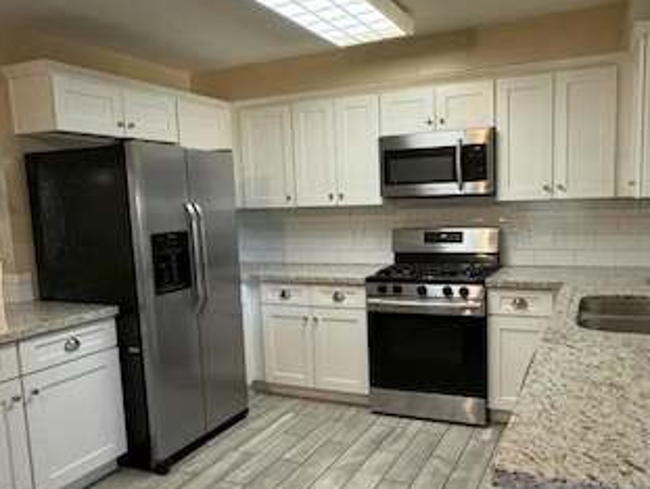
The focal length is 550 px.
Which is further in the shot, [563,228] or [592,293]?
[563,228]

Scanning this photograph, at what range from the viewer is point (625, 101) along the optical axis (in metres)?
3.09

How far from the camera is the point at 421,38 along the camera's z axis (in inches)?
145

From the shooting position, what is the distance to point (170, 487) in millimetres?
2801

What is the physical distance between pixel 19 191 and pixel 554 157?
310cm

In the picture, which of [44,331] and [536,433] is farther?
[44,331]

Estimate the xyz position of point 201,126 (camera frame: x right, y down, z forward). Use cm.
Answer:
(-84, -81, 399)

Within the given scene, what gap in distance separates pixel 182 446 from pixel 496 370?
73.7 inches

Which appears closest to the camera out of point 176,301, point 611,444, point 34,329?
point 611,444

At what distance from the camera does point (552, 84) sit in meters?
3.28

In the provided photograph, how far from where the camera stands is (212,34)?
11.6 feet

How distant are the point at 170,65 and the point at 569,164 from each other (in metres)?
2.90

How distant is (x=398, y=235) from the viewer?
12.9 ft

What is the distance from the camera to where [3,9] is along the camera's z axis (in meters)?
3.04

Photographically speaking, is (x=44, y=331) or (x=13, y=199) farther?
(x=13, y=199)

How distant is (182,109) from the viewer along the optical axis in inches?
151

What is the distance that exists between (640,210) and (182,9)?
2.91m

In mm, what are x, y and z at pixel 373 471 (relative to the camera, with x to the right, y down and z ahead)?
(260, 1193, 2805)

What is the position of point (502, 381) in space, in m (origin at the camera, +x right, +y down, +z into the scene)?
(1.08, 0.83, 3.20)

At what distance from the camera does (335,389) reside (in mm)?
3766

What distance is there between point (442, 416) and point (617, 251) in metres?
1.53

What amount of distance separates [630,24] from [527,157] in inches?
34.7

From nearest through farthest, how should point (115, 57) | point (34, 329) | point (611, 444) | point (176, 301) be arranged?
point (611, 444) → point (34, 329) → point (176, 301) → point (115, 57)
